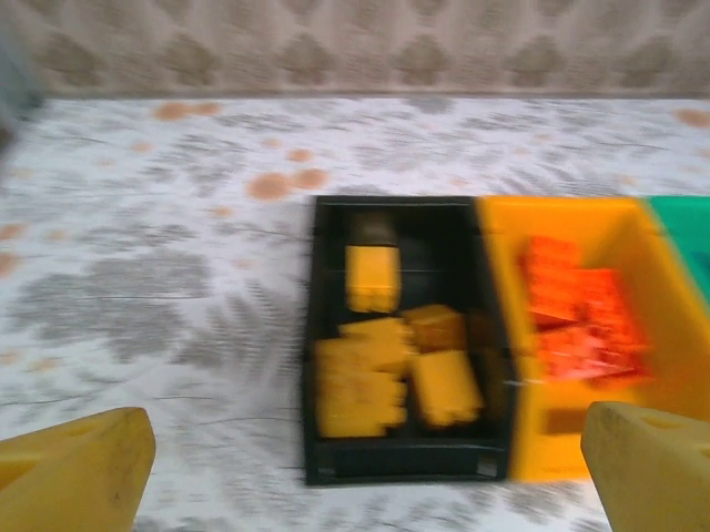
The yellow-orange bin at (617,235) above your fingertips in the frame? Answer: yes
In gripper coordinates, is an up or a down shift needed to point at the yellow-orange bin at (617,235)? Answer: down
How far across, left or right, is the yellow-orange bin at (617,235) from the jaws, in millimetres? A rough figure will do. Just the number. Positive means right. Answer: 191
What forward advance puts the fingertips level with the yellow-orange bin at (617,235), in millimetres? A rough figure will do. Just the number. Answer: 231
